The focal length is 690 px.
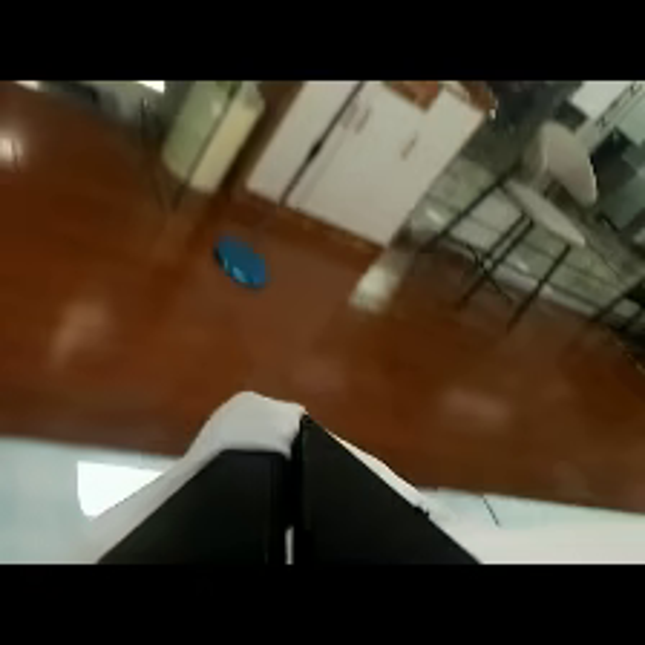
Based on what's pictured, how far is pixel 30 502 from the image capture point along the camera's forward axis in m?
0.676

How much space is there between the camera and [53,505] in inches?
27.08

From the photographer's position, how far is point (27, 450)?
70.5 centimetres

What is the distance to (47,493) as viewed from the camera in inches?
27.22

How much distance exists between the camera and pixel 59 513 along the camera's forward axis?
0.685m

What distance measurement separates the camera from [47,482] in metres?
0.699
